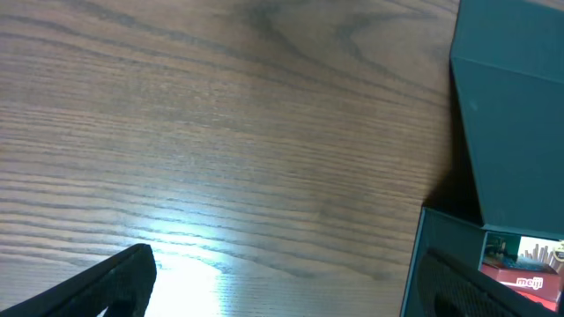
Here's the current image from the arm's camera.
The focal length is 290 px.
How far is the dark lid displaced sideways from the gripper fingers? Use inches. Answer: 9.7 in right to line up with the dark lid.
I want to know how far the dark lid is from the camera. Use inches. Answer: Looks like 12.3 in.
